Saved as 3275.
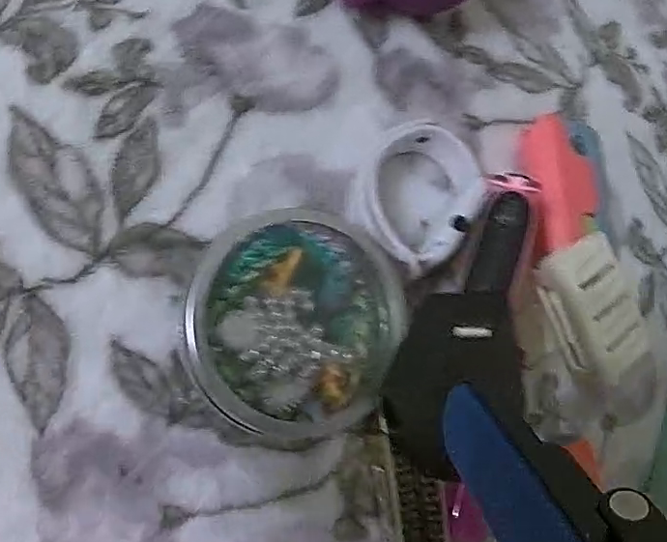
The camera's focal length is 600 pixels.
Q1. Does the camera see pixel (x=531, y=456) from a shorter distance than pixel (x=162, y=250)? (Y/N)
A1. Y

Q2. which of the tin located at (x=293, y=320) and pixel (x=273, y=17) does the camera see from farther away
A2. pixel (x=273, y=17)

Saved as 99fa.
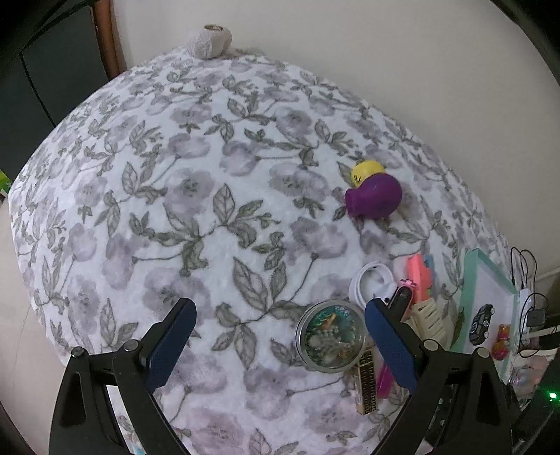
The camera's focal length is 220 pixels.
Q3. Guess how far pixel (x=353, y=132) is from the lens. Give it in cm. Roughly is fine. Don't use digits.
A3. thirty-one centimetres

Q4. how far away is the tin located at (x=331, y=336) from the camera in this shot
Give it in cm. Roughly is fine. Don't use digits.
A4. eighteen centimetres

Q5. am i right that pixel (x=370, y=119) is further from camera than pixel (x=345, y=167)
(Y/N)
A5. Y

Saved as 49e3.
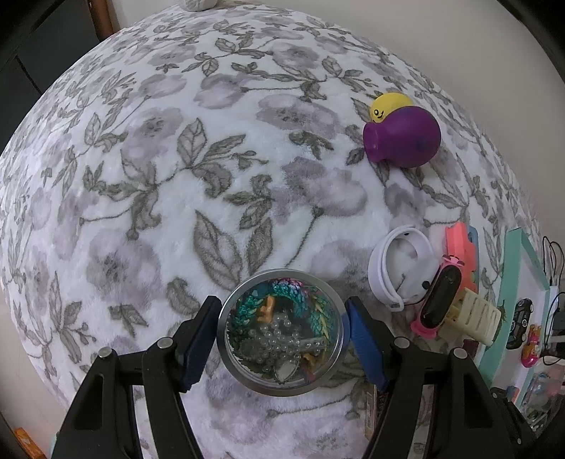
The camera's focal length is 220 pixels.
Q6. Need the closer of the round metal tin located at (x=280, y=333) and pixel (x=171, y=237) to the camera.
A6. the round metal tin located at (x=280, y=333)

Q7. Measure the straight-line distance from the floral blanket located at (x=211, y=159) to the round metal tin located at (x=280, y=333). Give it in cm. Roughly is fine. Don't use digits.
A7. thirteen centimetres

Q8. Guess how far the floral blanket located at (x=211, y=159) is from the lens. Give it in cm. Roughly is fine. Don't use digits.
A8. fifteen centimetres

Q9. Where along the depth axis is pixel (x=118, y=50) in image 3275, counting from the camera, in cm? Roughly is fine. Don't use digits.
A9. twenty centimetres

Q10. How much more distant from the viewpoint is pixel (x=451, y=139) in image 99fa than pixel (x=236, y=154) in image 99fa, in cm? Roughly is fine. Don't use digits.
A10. six centimetres

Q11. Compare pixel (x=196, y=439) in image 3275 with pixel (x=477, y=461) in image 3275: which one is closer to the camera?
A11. pixel (x=477, y=461) in image 3275

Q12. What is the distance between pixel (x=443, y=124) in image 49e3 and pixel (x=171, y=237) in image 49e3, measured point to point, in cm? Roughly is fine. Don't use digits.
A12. thirty-four centimetres

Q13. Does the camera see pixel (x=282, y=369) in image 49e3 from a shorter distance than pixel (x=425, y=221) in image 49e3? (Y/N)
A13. Y

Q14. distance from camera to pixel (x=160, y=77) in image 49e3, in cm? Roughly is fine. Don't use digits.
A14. eighteen centimetres

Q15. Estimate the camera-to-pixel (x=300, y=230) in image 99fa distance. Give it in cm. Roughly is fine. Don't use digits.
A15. twenty-four centimetres

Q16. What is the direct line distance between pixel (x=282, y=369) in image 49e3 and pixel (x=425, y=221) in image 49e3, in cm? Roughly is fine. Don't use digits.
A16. sixteen centimetres

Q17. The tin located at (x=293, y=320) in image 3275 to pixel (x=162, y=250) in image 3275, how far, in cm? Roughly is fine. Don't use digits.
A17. five centimetres

